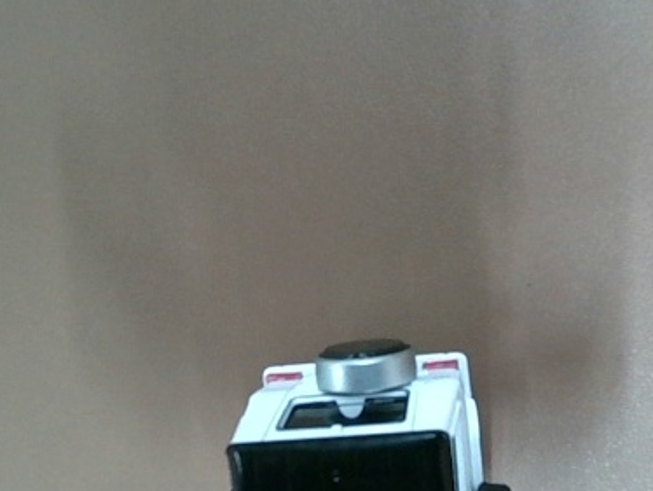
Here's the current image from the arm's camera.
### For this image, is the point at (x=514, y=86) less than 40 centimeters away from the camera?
Yes.

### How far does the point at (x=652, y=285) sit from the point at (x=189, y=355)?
My estimate is 11.9 centimeters.

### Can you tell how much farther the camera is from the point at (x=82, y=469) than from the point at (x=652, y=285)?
4.3 centimeters, approximately.

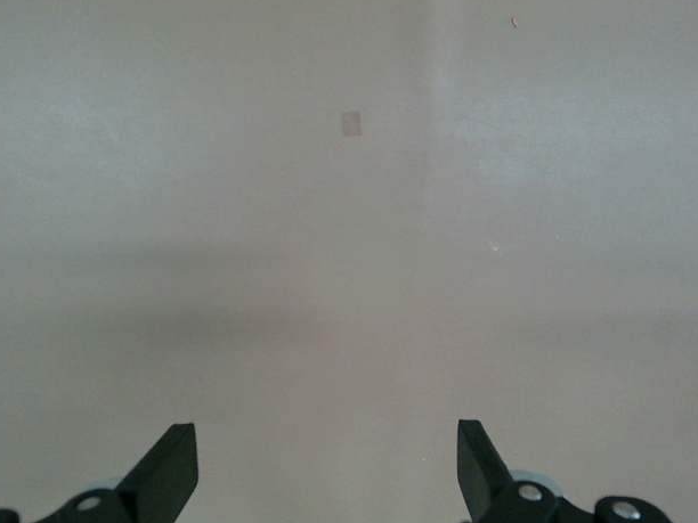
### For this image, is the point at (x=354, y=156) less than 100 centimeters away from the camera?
Yes.

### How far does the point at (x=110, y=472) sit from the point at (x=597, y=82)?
My estimate is 83.5 centimeters.

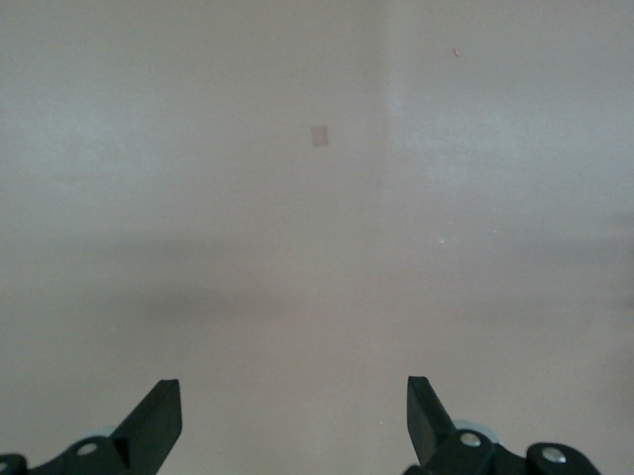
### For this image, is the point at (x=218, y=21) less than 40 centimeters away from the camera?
No.

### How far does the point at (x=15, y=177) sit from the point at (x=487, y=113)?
My estimate is 70.9 centimeters.

